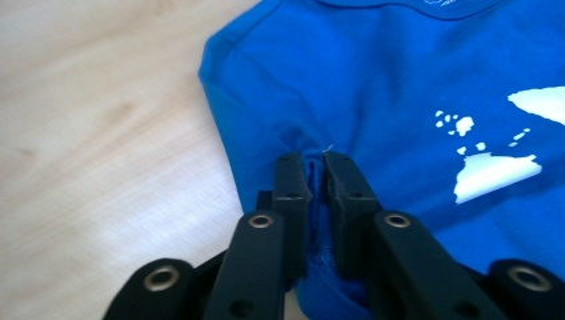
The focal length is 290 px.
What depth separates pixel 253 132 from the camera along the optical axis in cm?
11.8

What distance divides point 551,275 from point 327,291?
51 mm

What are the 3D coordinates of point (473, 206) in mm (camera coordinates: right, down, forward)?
(64, 15, 97)

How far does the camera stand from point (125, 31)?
0.164 metres

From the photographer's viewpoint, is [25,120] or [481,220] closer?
[481,220]

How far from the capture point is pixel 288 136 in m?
0.118

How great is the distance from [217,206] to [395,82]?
9.4cm

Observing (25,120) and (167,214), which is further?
(25,120)

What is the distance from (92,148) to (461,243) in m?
0.156

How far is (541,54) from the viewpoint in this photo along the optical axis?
0.130 meters

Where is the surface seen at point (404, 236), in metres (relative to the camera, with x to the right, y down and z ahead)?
(0.027, 0.017, 0.064)

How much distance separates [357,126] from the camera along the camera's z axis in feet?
0.392

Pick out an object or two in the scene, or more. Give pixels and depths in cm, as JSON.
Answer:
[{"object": "blue fabric", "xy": [401, 80], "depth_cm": 12.6}]

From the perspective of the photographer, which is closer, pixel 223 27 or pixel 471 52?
pixel 471 52

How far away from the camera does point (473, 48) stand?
0.135 metres

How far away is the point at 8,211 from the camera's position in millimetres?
125

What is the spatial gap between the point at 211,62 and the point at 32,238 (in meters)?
0.108

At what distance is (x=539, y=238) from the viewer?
3.56 inches
